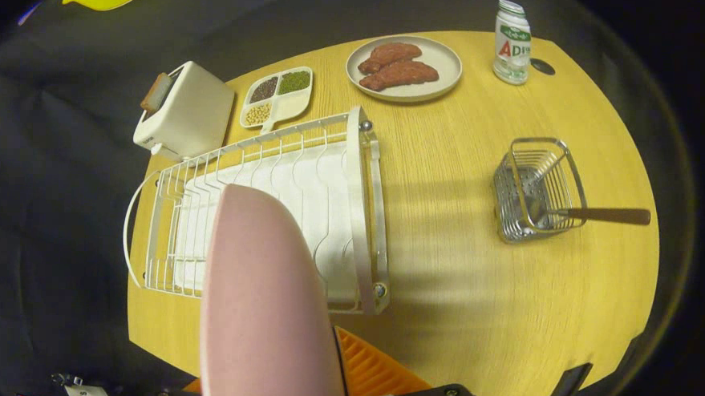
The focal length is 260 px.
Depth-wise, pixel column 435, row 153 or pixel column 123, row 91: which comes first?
pixel column 435, row 153
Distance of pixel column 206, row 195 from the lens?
approx. 426 mm
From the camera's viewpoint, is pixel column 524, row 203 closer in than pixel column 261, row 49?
yep
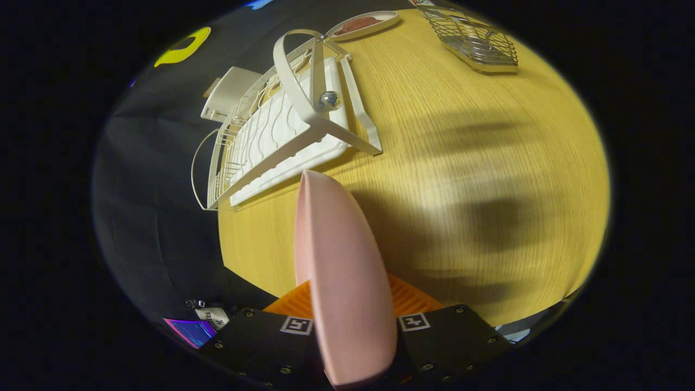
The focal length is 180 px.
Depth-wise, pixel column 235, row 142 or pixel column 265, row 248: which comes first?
pixel column 265, row 248
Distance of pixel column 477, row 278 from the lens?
approx. 104 mm
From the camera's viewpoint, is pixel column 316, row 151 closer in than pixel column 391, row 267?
nope
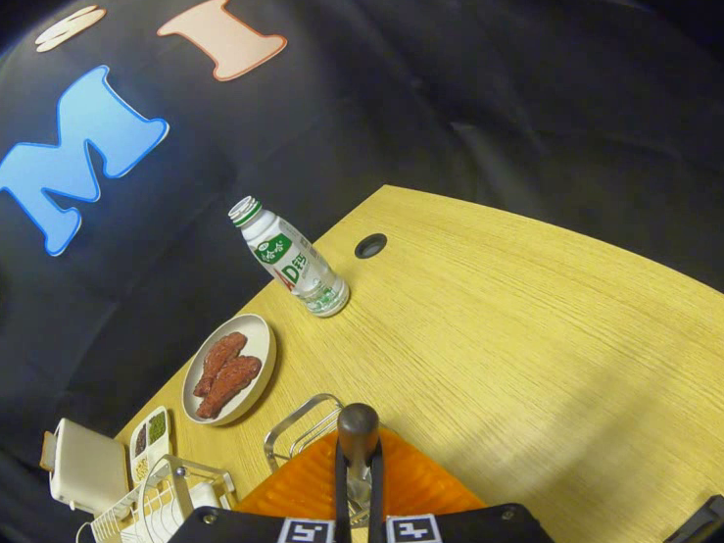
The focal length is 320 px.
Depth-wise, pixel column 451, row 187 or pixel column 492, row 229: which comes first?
pixel column 492, row 229
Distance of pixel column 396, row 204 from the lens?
approx. 536 mm
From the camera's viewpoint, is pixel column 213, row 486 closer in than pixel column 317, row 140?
yep
